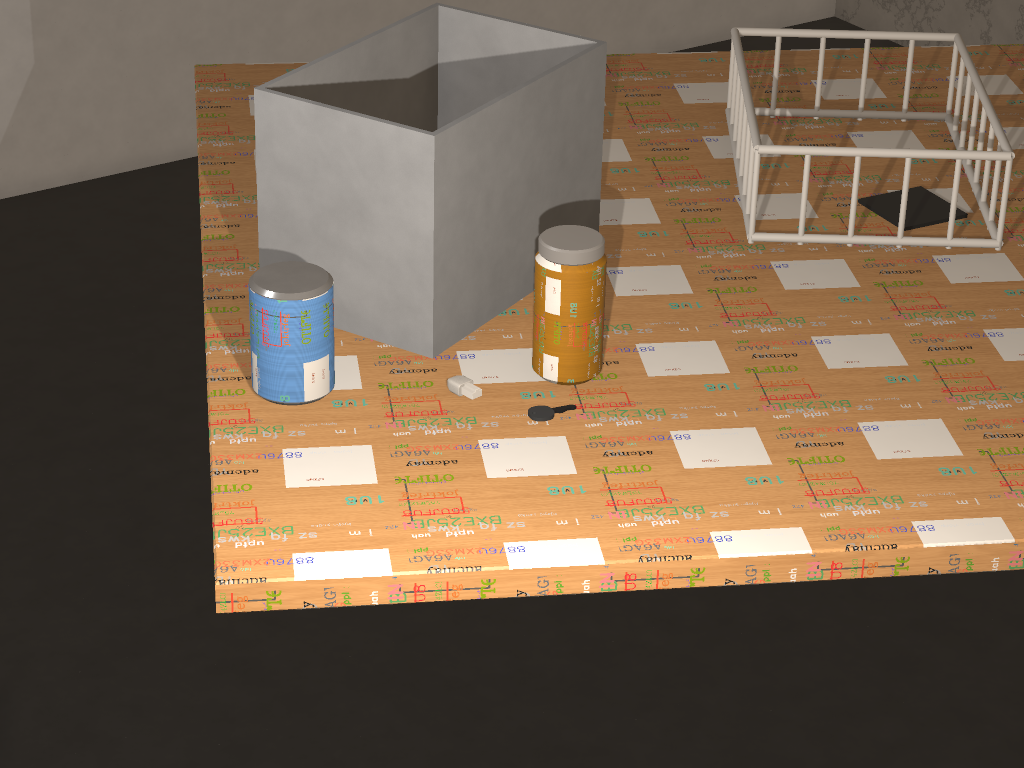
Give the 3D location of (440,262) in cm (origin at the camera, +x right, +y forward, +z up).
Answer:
(-6.5, 212.6, 11.0)

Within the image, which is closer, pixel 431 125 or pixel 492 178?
pixel 492 178

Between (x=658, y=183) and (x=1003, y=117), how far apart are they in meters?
0.468

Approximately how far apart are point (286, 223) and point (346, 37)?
290.2cm

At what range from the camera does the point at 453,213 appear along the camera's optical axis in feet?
6.963

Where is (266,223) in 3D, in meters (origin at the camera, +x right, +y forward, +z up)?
(-0.231, 2.209, 0.151)

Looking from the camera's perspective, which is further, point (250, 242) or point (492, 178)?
point (250, 242)

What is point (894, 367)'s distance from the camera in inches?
85.29

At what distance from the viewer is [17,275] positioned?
4.406 meters

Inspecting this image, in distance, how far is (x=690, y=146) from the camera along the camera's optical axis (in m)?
2.634

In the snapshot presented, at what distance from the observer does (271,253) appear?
7.285 feet

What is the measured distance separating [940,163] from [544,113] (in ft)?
1.942

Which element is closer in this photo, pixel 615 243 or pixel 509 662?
pixel 615 243

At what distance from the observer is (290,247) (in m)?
2.204

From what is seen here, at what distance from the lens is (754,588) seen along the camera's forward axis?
3.506m

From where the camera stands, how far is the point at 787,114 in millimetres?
2712

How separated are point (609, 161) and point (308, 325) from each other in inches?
25.58
